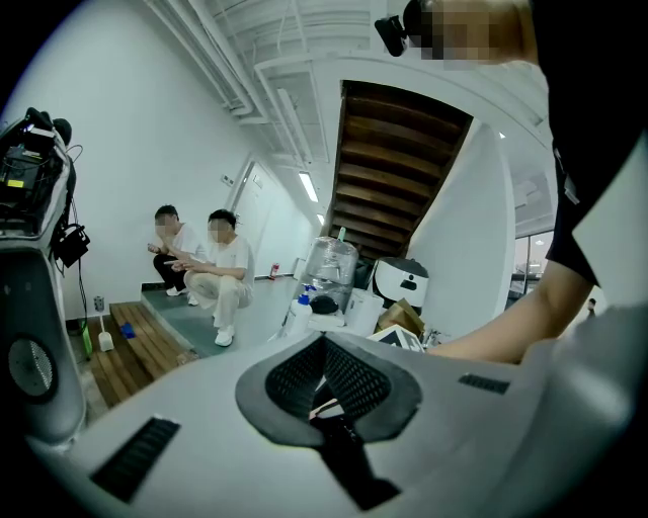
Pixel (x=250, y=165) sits 2.01 metres from the camera.
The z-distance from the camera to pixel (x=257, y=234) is 2.79 metres.
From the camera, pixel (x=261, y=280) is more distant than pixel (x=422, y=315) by 1.91 metres.
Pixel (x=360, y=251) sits 2.53 metres from the camera.
